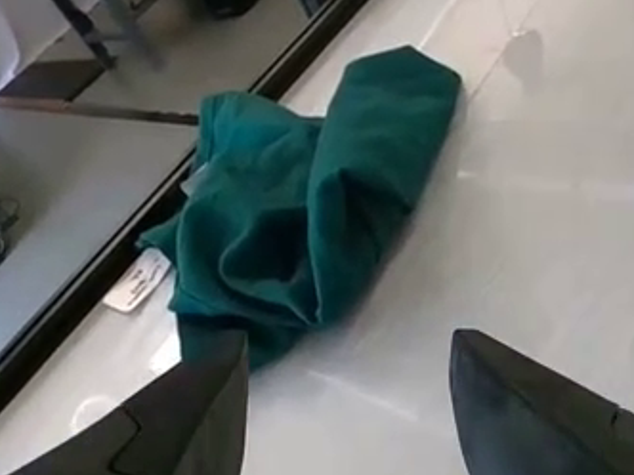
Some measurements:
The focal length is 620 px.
Depth to the point at (98, 107), please. Tell me briefly.
Roughly 345.3 cm from the viewpoint.
How far away from the viewer does the point at (392, 441) sit? Answer in a sentence.
It's about 25.0 cm away.
How distant is the point at (581, 86) from the point at (392, 441)? Tell me briefly.
Close to 22.3 cm.
From this vantage point, how far off is the point at (123, 311)? Tell me briefly.
About 39.7 cm from the camera.
